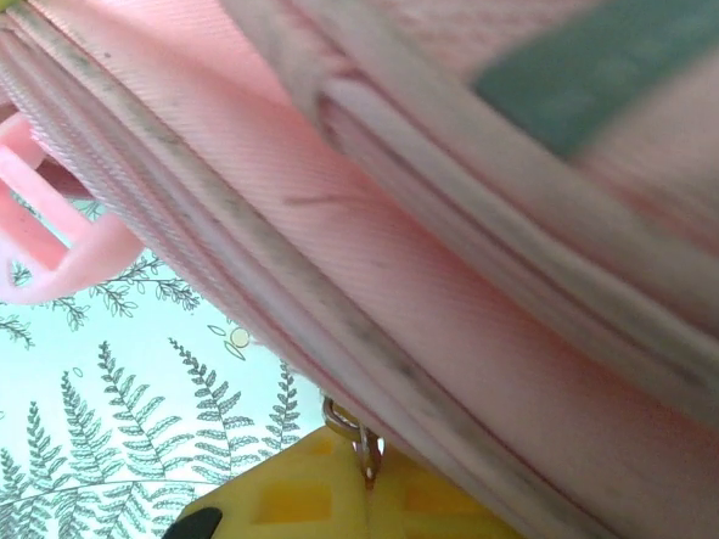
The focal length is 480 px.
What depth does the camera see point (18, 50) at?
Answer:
8.8 cm.
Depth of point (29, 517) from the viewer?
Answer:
17.7 cm.
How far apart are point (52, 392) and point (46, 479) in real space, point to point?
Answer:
3.2 cm.
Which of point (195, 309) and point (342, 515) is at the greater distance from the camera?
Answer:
Point (195, 309).
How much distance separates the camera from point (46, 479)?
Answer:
17.8 cm.
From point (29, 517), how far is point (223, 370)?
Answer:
9.4 cm.
